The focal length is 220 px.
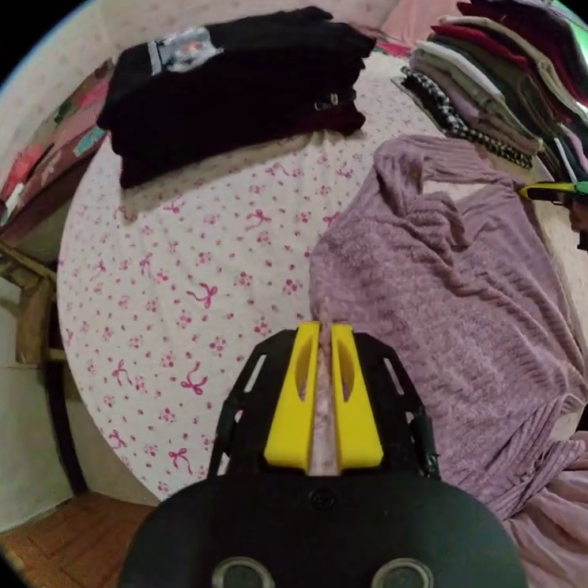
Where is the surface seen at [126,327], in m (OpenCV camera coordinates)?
(-0.198, 0.031, 0.222)

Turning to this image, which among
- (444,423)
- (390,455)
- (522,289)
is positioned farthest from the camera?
(522,289)

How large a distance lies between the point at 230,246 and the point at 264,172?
116 mm

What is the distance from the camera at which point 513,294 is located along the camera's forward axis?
22.2 centimetres

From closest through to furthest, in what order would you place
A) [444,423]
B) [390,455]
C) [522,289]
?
1. [390,455]
2. [444,423]
3. [522,289]

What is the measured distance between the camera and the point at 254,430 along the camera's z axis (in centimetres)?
6.5

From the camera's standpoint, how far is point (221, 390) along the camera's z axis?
0.203 m

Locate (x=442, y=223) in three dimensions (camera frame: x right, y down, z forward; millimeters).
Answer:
(165, -87, 214)

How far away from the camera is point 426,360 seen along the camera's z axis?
19.1 centimetres

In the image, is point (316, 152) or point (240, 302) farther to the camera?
point (316, 152)

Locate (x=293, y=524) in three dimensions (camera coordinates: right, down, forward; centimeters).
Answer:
(-0.2, 5.2, 3.3)

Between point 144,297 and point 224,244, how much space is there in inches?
4.43

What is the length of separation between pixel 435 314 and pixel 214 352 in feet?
0.774

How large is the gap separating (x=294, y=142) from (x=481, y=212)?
31.3 centimetres

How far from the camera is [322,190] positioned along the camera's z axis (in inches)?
10.58

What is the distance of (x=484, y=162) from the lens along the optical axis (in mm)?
321

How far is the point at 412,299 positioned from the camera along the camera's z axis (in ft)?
0.663

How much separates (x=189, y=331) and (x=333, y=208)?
0.704 feet

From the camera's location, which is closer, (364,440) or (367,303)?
(364,440)

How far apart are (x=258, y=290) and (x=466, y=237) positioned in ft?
0.911

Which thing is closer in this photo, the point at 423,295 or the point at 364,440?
the point at 364,440

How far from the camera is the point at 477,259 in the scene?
0.238 meters

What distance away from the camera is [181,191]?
27.2cm
